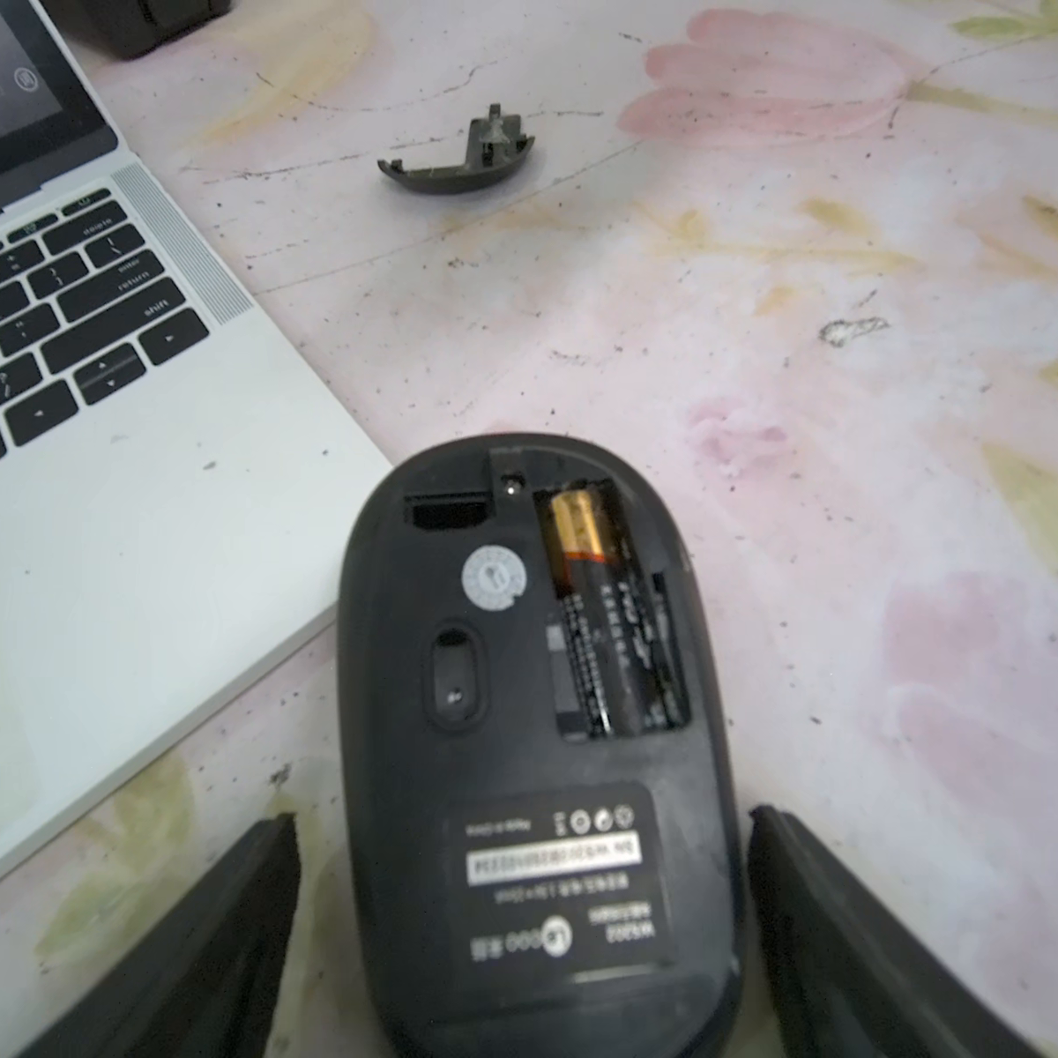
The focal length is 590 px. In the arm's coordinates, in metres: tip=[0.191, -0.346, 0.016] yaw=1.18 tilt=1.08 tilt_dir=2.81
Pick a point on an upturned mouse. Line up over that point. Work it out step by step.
Upturned mouse: pixel (529, 713)
Where the gripper would land: (523, 850)
Offset right in the picture ~ 0.003 m
Offset up in the picture ~ 0.015 m
Picture right, in the arm's axes = (cos(yaw), sin(yaw)) = (cos(1.18), sin(1.18)) = (0.381, 0.925)
Picture up, in the arm's axes = (-sin(yaw), cos(yaw)) = (-0.925, 0.381)
Move = offset right * picture right + offset up * picture up = 0.003 * (0.381, 0.925) + 0.015 * (-0.925, 0.381) = (-0.013, 0.008) m
Target = tip + move = (0.191, -0.346) + (-0.013, 0.008) = (0.178, -0.338) m
Length of the move = sqrt((-0.013)**2 + 0.008**2) = 0.015 m
Already lined up (within 0.02 m)? 0.015 < 0.02, so yes
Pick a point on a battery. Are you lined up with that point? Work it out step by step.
Battery: pixel (603, 623)
Where the gripper would land: (523, 850)
Offset right in the picture ~ 0.015 m
Offset up in the picture ~ 0.028 m
Picture right, in the arm's axes = (cos(yaw), sin(yaw)) = (cos(1.18), sin(1.18)) = (0.381, 0.925)
Picture up, in the arm's axes = (-sin(yaw), cos(yaw)) = (-0.925, 0.381)
Move = offset right * picture right + offset up * picture up = 0.015 * (0.381, 0.925) + 0.028 * (-0.925, 0.381) = (-0.020, 0.025) m
Target = tip + move = (0.191, -0.346) + (-0.020, 0.025) = (0.171, -0.321) m
Length of the move = sqrt((-0.020)**2 + 0.025**2) = 0.032 m
Lined up (within 0.02 m)? 0.032 >= 0.02, so no
